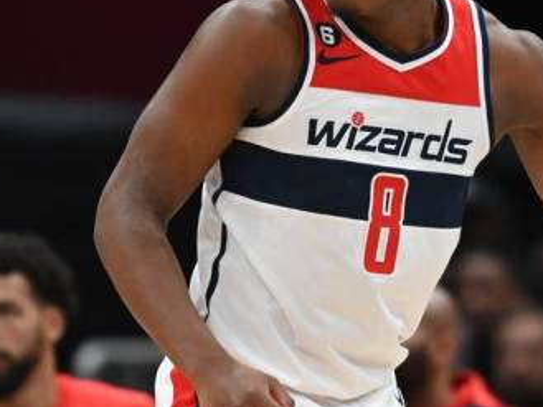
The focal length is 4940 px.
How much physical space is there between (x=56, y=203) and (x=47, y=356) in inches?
412

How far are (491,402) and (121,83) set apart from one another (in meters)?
12.6

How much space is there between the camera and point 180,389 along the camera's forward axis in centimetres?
977

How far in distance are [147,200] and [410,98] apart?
70 centimetres

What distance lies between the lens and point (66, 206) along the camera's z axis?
82.7 ft

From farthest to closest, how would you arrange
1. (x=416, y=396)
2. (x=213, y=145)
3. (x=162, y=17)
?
(x=162, y=17) > (x=416, y=396) > (x=213, y=145)

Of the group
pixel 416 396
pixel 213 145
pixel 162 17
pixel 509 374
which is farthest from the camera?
pixel 162 17

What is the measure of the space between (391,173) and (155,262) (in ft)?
2.38

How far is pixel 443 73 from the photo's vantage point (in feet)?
32.5

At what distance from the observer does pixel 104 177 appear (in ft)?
83.5

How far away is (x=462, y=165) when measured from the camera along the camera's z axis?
32.7 feet

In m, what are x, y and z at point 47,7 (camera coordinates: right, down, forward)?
(-1.30, -1.13, 28.54)

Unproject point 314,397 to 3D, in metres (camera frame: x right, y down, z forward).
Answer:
(0.08, 0.38, 9.68)

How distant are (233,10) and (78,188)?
15.8m

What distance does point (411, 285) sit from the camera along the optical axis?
9.86m

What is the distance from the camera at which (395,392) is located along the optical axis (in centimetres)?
1005

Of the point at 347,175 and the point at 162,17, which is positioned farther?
the point at 162,17

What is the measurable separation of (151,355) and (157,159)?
41.6ft

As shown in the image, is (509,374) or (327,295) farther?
(509,374)

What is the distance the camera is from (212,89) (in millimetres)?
9336

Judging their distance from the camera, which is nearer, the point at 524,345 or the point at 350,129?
the point at 350,129

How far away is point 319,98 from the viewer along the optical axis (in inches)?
376

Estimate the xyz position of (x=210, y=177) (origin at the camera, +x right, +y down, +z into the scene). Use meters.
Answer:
(-0.12, -0.05, 9.82)
